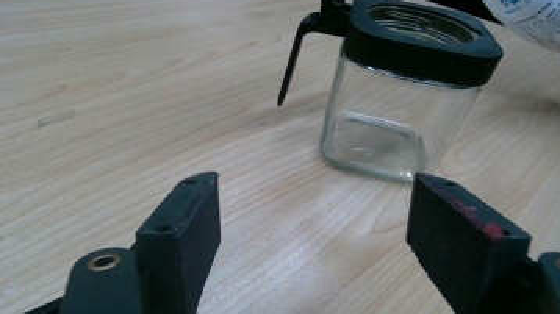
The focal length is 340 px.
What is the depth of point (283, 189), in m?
0.19
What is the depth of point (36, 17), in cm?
32.0
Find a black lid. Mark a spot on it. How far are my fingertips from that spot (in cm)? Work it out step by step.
Where the fingertips would meet: at (312, 197), depth ≈ 11.2 cm
Black lid: at (427, 42), depth ≈ 14.9 cm
Forward = object depth − fingertip depth = 14.9 − 11.2 = 3.7 cm
Right of the fingertips ≈ 5.5 cm
Down from the fingertips ≈ -6.6 cm
Total distance = √(forward² + right² + down²) = √(3.7² + 5.5² + (-6.6)²) = 9.4 cm
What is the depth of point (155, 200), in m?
0.17
